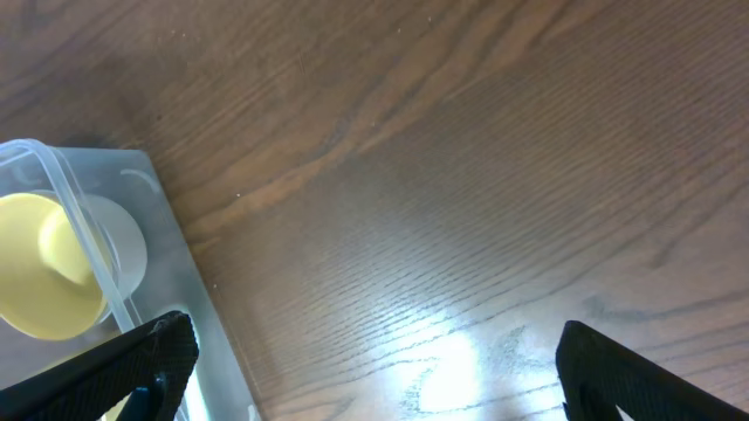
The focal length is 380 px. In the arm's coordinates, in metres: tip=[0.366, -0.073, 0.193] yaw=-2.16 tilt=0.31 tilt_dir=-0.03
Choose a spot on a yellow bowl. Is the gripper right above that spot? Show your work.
Yellow bowl: pixel (53, 302)
Going straight down, the gripper lands at: (417, 211)
Error right in the image ≈ -0.291 m
Error up in the image ≈ -0.078 m
Image right, in the arm's axes = (cos(yaw), sin(yaw)) = (cos(-2.16), sin(-2.16)) = (-0.556, -0.831)
Image up, in the arm's axes = (-sin(yaw), cos(yaw)) = (0.831, -0.556)
Move = error right × image right + error up × image up = -0.291 × (-0.556, -0.831) + (-0.078) × (0.831, -0.556) = (0.097, 0.285) m
Goal = tip + move = (0.366, -0.073) + (0.097, 0.285) = (0.463, 0.212) m
Distance to move = √(0.097² + 0.285²) = 0.301 m
Lined up (within 0.02 m)? 0.301 ≥ 0.02, so no
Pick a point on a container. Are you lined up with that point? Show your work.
Container: pixel (84, 177)
Going straight down, the gripper lands at: (417, 211)
Error right in the image ≈ -0.227 m
Error up in the image ≈ 0.027 m
Image right, in the arm's axes = (cos(yaw), sin(yaw)) = (cos(-2.16), sin(-2.16)) = (-0.556, -0.831)
Image up, in the arm's axes = (-sin(yaw), cos(yaw)) = (0.831, -0.556)
Move = error right × image right + error up × image up = -0.227 × (-0.556, -0.831) + 0.027 × (0.831, -0.556) = (0.149, 0.174) m
Goal = tip + move = (0.366, -0.073) + (0.149, 0.174) = (0.515, 0.101) m
Distance to move = √(0.149² + 0.174²) = 0.229 m
Lined up (within 0.02 m)? 0.229 ≥ 0.02, so no
